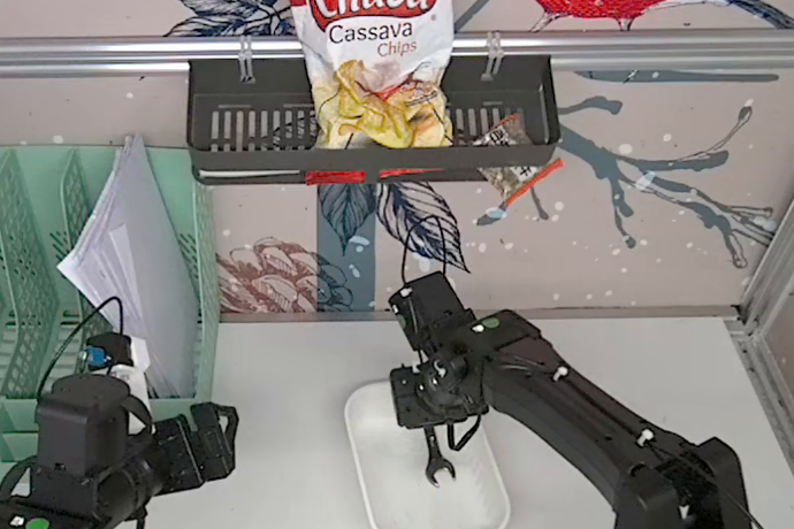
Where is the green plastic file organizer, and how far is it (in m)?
(5, 222), 1.043 m
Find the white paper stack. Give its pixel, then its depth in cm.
(136, 250), 95.6 cm
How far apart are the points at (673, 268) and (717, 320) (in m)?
0.102
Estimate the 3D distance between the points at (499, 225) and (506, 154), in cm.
28.7
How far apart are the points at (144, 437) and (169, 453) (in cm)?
2.6
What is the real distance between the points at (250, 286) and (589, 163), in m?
0.507
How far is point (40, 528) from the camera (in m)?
0.570
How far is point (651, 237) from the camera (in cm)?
120.6
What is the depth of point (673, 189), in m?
1.156
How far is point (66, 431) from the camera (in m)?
0.589
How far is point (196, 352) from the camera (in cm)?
115.6
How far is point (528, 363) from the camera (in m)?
0.698
